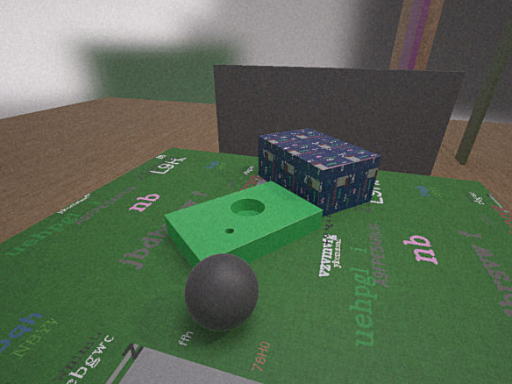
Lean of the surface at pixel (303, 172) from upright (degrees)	0
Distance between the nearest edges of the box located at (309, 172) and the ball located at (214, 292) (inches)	5.8
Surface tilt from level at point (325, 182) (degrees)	90
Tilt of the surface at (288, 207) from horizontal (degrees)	0
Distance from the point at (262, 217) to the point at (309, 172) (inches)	3.4
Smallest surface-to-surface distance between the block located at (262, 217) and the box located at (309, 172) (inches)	0.4
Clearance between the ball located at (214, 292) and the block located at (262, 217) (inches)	0.5
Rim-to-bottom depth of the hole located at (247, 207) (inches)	0.7
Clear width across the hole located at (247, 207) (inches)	1.6
